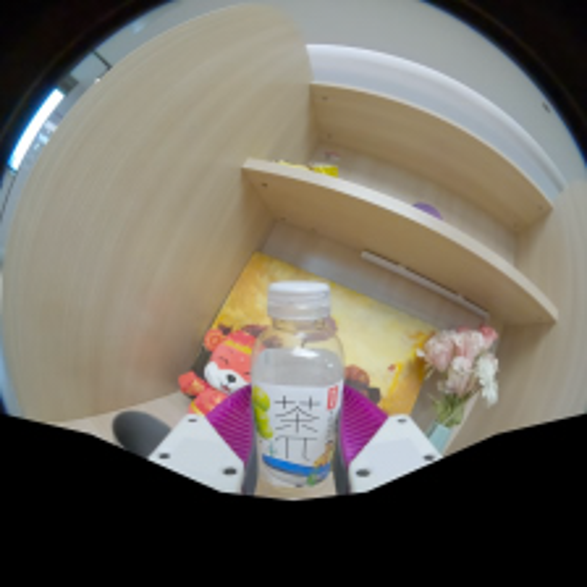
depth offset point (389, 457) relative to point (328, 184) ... -26 centimetres
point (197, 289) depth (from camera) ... 41 centimetres
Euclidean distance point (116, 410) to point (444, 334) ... 66 centimetres
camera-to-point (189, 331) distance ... 44 centimetres
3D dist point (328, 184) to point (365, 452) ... 35 centimetres
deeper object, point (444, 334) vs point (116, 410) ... Point (444, 334)
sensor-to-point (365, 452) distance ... 7 centimetres
